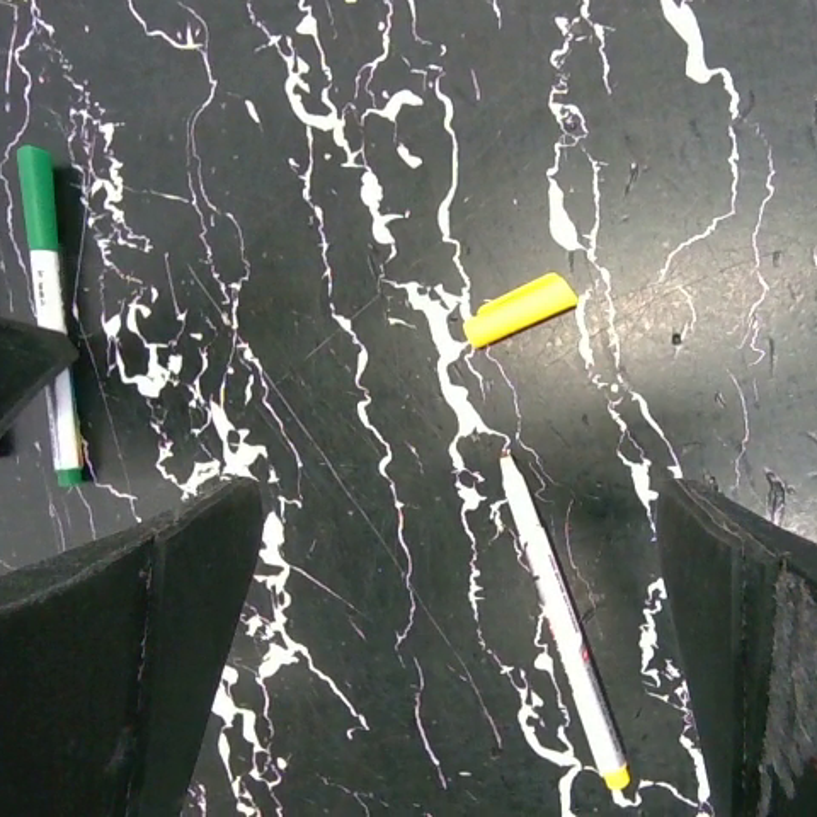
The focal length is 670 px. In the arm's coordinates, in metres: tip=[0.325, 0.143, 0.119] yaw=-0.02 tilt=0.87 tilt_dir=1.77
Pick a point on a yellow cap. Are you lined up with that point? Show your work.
Yellow cap: pixel (548, 297)
Going straight down, the gripper lands at: (534, 450)
Offset right in the image ~ 0.006 m
Offset up in the image ~ 0.055 m
Image right, in the arm's axes = (cos(yaw), sin(yaw)) = (cos(-0.02), sin(-0.02)) = (1.000, -0.020)
Image up, in the arm's axes = (-sin(yaw), cos(yaw)) = (0.020, 1.000)
Move = offset right * image right + offset up * image up = 0.006 * (1.000, -0.020) + 0.055 * (0.020, 1.000) = (0.007, 0.055) m
Goal = tip + move = (0.325, 0.143) + (0.007, 0.055) = (0.332, 0.198) m
Length of the move = sqrt(0.007**2 + 0.055**2) = 0.055 m
Lined up (within 0.02 m)? 0.055 >= 0.02, so no
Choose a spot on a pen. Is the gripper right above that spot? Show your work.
Pen: pixel (559, 613)
Going straight down, the gripper lands at: (534, 450)
Offset right in the image ~ 0.010 m
Offset up in the image ~ -0.059 m
Image right, in the arm's axes = (cos(yaw), sin(yaw)) = (cos(-0.02), sin(-0.02)) = (1.000, -0.020)
Image up, in the arm's axes = (-sin(yaw), cos(yaw)) = (0.020, 1.000)
Move = offset right * image right + offset up * image up = 0.010 * (1.000, -0.020) + (-0.059) * (0.020, 1.000) = (0.009, -0.059) m
Goal = tip + move = (0.325, 0.143) + (0.009, -0.059) = (0.334, 0.084) m
Length of the move = sqrt(0.009**2 + (-0.059)**2) = 0.060 m
Lined up (within 0.02 m)? 0.060 >= 0.02, so no
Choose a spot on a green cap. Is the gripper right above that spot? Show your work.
Green cap: pixel (34, 160)
Going straight down, the gripper lands at: (534, 450)
Offset right in the image ~ -0.205 m
Offset up in the image ~ 0.116 m
Image right, in the arm's axes = (cos(yaw), sin(yaw)) = (cos(-0.02), sin(-0.02)) = (1.000, -0.020)
Image up, in the arm's axes = (-sin(yaw), cos(yaw)) = (0.020, 1.000)
Move = offset right * image right + offset up * image up = -0.205 * (1.000, -0.020) + 0.116 * (0.020, 1.000) = (-0.203, 0.120) m
Goal = tip + move = (0.325, 0.143) + (-0.203, 0.120) = (0.122, 0.263) m
Length of the move = sqrt((-0.203)**2 + 0.120**2) = 0.236 m
Lined up (within 0.02 m)? 0.236 >= 0.02, so no
